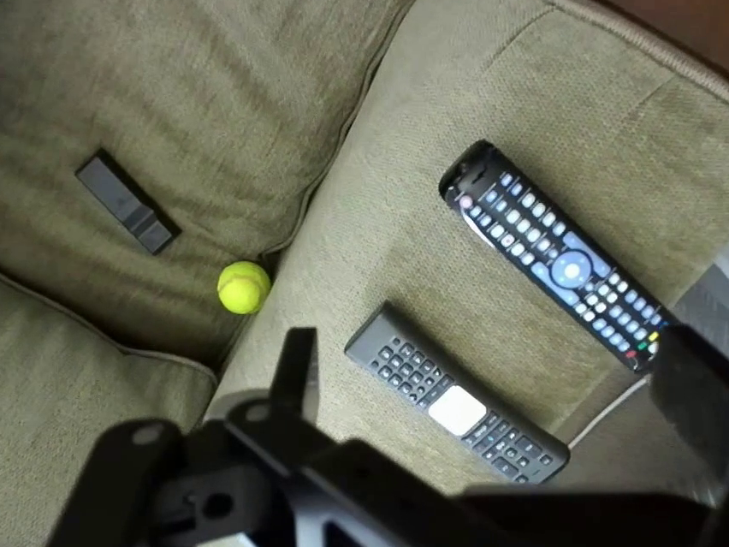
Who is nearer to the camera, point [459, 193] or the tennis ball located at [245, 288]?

Point [459, 193].

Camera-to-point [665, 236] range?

17.5 inches.

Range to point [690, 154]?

16.7 inches.

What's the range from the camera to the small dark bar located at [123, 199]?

29.4 inches.

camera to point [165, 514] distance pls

3.8 inches.

